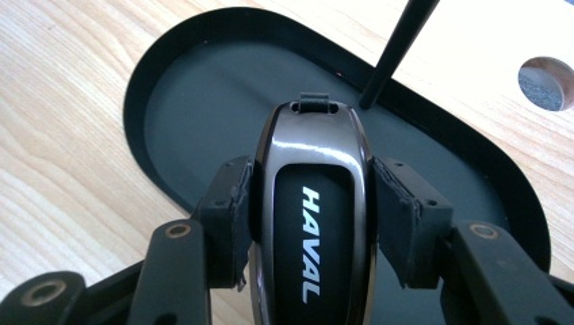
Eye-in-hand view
Along the camera's viewing axis, the black oval tray at (196, 102) is 233 mm out.
The thin black post at (395, 50) lies at roughly 162 mm from the camera.
From the lens, point (209, 35) is about 242 mm away.
